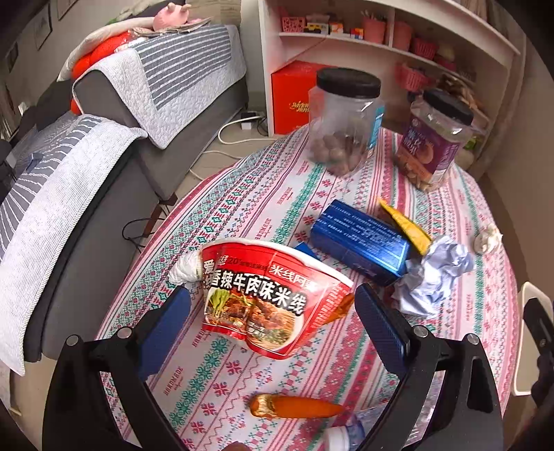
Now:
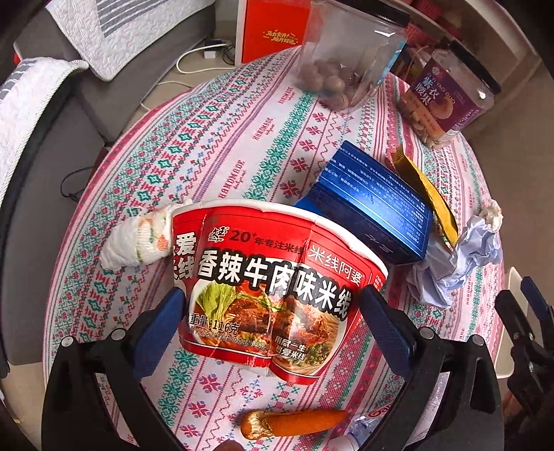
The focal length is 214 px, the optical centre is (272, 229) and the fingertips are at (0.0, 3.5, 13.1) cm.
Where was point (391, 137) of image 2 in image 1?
[385, 190]
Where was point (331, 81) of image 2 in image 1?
[334, 151]
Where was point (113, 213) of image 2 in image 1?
[178, 249]
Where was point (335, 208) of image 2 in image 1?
[327, 245]
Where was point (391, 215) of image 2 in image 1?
[368, 246]
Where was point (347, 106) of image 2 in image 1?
[347, 171]
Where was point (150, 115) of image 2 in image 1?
[204, 183]
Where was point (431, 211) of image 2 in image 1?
[407, 240]
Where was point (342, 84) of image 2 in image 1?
[342, 153]
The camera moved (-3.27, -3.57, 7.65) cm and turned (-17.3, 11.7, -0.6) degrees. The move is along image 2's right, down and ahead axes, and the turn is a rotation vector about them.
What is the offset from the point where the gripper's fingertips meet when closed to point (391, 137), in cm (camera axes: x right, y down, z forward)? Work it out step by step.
Match in image 1: (385, 190)
Lens distortion: too large to triangulate
Depth ≈ 22.1 cm
Right of the camera ≈ 15.0 cm
Down from the camera ≈ -11.5 cm
From the fingertips = (right, down, depth) − fingertips = (15.0, -11.5, 22.1) − (0.0, 3.5, 13.1) = (15.0, -15.0, 9.0) cm
If I closed now, would that point be between the fingertips? no
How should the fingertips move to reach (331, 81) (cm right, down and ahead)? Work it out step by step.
Match in image 1: (334, 151)
Lens distortion: too large to triangulate
Depth ≈ 19.4 cm
Right of the camera ≈ 6.8 cm
Down from the camera ≈ -17.0 cm
From the fingertips = (right, down, depth) − fingertips = (6.8, -17.0, 19.4) − (0.0, 3.5, 13.1) = (6.8, -20.5, 6.3) cm
If I closed now, would that point be between the fingertips? no
